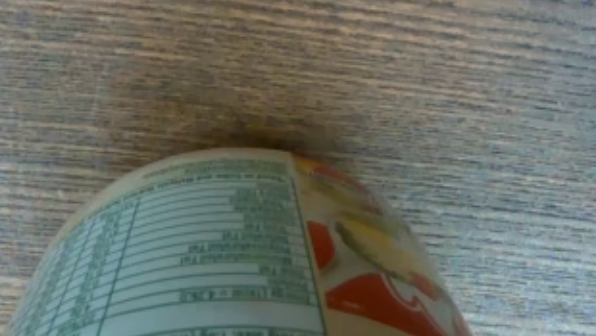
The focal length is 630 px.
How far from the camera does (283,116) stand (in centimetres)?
11.0

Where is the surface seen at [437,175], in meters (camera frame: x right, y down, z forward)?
(0.025, 0.001, 0.119)

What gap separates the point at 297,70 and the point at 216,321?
0.055 meters

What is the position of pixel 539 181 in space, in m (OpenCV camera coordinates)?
(0.045, 0.002, 0.122)

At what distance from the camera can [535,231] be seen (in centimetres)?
12.7

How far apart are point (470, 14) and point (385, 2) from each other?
1.4 centimetres

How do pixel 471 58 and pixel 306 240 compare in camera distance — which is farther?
pixel 471 58

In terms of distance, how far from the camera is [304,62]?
0.106 meters

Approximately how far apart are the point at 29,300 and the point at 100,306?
0.061 feet

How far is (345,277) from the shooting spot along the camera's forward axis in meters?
0.073

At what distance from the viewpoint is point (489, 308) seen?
5.30 inches

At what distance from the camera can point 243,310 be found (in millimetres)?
64

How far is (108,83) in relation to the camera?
0.103m

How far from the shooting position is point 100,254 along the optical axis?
0.078 m

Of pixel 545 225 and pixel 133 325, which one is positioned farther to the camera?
pixel 545 225

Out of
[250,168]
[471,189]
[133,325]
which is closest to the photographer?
[133,325]

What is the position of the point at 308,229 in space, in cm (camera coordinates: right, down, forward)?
(0.1, 0.8, 7.9)

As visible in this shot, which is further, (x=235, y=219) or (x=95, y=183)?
(x=95, y=183)

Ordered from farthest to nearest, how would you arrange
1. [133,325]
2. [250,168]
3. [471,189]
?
[471,189]
[250,168]
[133,325]

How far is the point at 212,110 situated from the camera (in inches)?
4.25

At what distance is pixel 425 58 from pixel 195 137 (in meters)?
0.042
